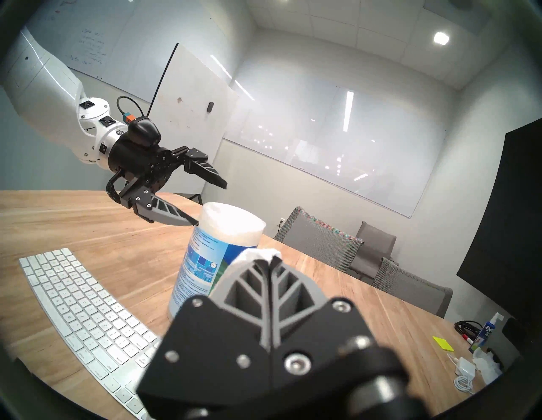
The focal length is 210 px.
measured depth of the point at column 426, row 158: 226 centimeters
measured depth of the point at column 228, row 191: 305 centimeters
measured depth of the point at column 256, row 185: 291 centimeters
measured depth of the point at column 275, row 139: 282 centimeters
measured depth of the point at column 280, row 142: 280 centimeters
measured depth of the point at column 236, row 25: 245 centimeters
